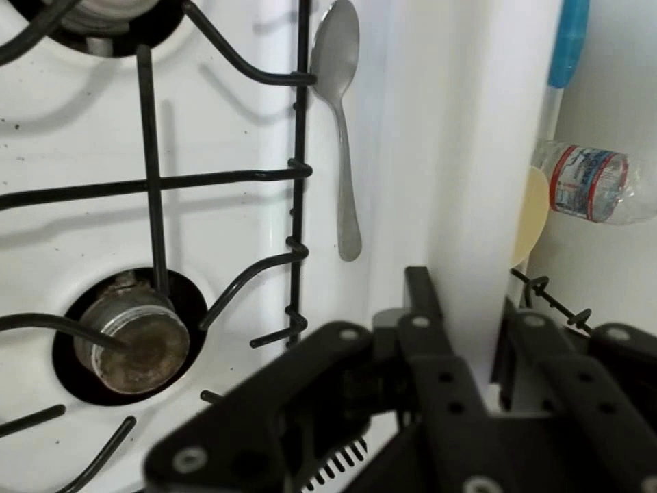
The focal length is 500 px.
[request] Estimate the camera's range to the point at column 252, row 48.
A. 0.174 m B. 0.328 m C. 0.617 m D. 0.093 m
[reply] B
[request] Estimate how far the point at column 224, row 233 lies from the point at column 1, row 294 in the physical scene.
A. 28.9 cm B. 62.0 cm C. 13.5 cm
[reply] C
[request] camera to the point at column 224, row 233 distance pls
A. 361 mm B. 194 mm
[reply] A
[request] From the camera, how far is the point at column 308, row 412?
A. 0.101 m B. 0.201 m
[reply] A
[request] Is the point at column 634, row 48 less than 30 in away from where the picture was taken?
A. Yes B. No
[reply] A
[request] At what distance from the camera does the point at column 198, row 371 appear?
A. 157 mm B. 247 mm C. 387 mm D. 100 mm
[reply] C
